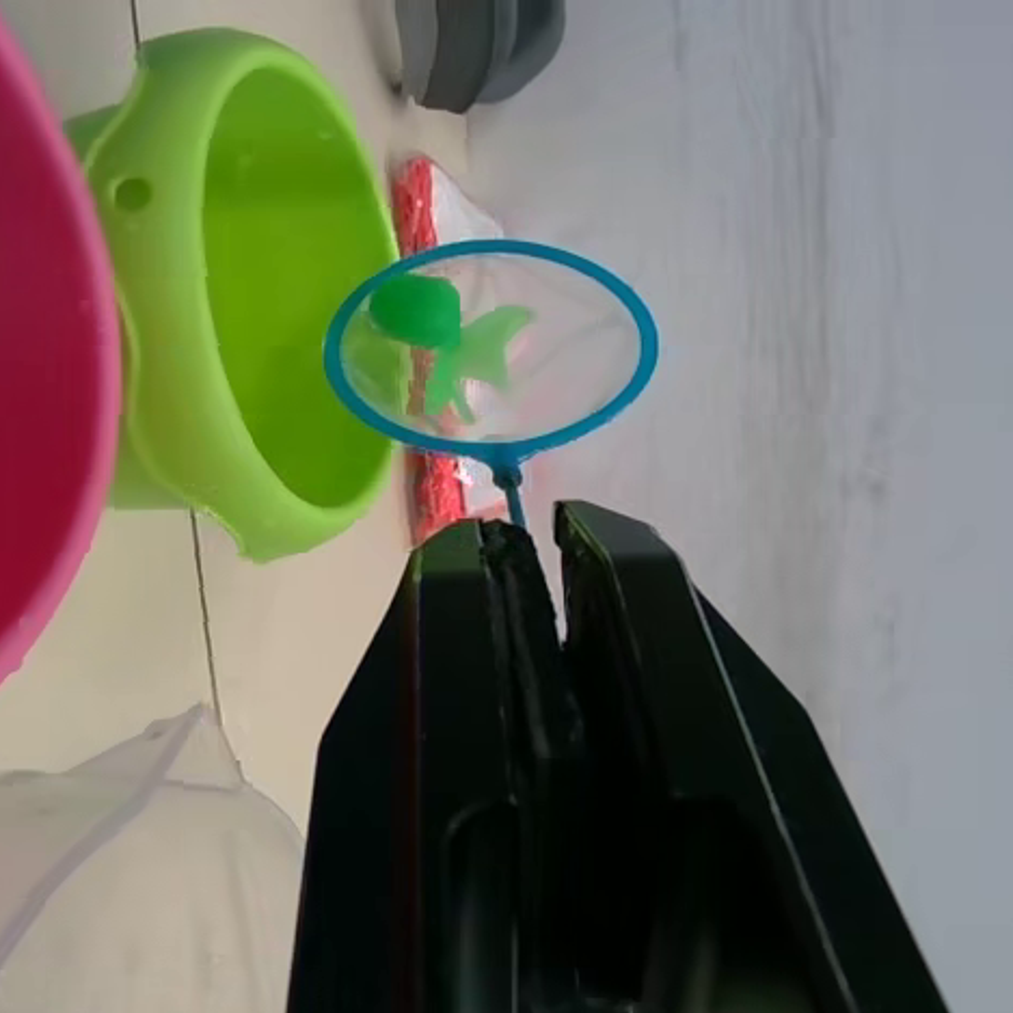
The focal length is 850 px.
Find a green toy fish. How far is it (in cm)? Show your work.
Pixel: (413, 307)
Edges: (377, 327), (505, 372)
Apparent span = sqrt((505 - 377)**2 + (372 - 327)**2) = 136 px
Real span ~ 3.0 cm
Depth = focal length * real span / apparent span = 850 * 3.0 / 136 = 18.8 cm
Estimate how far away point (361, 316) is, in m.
0.183
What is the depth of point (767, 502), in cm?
64.4
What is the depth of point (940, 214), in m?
0.558
